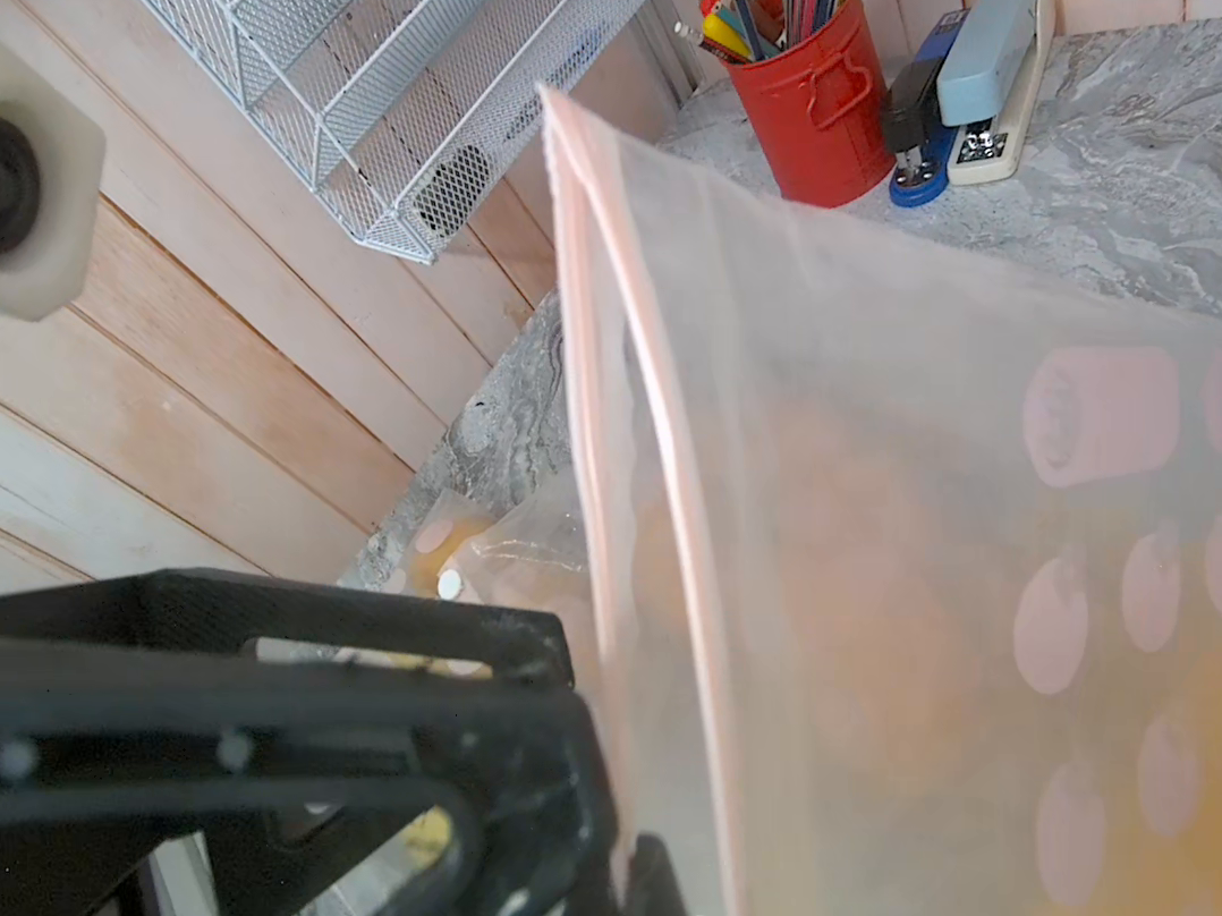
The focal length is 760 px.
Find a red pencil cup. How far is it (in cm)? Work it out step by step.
Location: (811, 95)
Edges: (799, 43), (865, 192)
Apparent span = √((865 - 799)² + (192 - 43)²) = 163 px
Physical span ≈ 11.0 cm
Distance from the camera = focal length × physical span / apparent span = 760 × 11.0 / 163 = 51.3 cm
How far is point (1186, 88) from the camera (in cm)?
44.7
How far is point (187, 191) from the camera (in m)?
0.54
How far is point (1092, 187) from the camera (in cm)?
44.3
